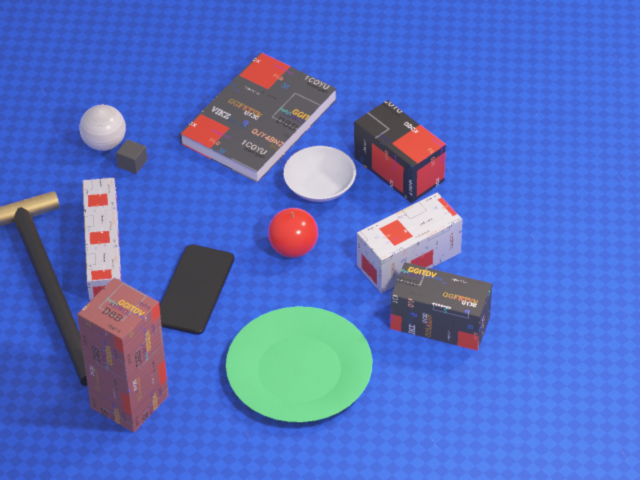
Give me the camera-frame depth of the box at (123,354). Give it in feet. 9.2 feet
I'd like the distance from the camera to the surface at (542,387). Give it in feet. 9.7 feet
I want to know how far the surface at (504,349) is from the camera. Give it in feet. 9.9 feet
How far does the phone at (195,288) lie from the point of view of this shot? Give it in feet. 10.1 feet
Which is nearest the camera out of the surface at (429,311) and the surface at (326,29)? The surface at (429,311)
